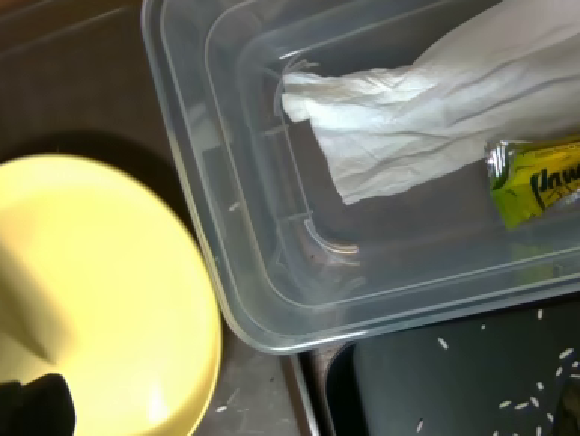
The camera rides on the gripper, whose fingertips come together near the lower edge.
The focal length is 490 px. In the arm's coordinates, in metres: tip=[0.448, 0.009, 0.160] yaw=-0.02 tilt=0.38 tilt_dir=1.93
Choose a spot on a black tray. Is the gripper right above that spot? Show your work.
Black tray: pixel (399, 380)
Where the gripper would land: (337, 334)
Gap right in the picture ≈ 0.025 m
Gap up in the picture ≈ -0.052 m
Picture right, in the arm's axes = (cos(yaw), sin(yaw)) = (cos(-0.02), sin(-0.02)) = (1.000, -0.020)
Picture up, in the arm's axes = (-sin(yaw), cos(yaw)) = (0.020, 1.000)
Move = gap right * picture right + gap up * picture up = 0.025 * (1.000, -0.020) + (-0.052) * (0.020, 1.000) = (0.024, -0.052) m
Target = tip + move = (0.448, 0.009) + (0.024, -0.052) = (0.472, -0.043) m
Distance to move = sqrt(0.024^2 + (-0.052)^2) = 0.057 m
Lined up (within 0.02 m)? 0.057 >= 0.02, so no
